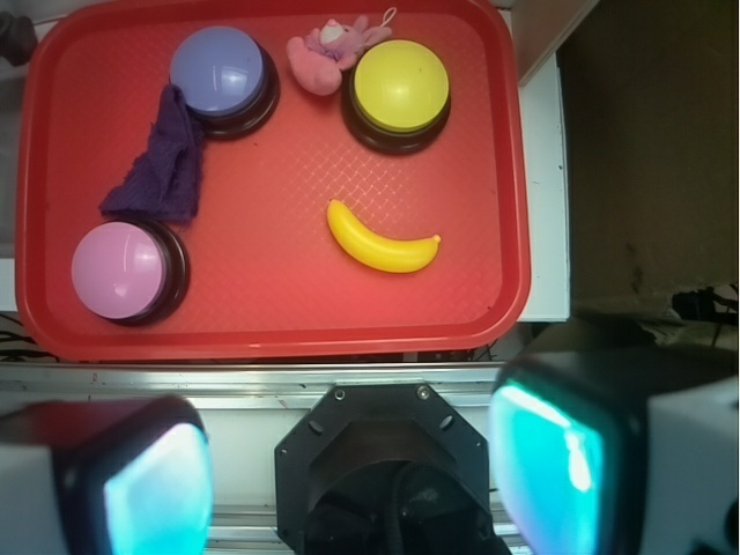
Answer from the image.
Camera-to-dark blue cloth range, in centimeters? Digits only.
27.2
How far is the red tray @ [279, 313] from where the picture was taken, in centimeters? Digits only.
29.7
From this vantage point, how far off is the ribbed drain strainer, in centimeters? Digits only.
not found
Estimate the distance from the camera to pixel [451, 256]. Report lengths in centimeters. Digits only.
30.4
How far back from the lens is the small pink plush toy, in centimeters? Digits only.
27.8
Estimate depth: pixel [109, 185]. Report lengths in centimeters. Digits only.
30.0
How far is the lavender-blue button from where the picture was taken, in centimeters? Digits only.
26.9
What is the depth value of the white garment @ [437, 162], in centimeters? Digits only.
white garment not found
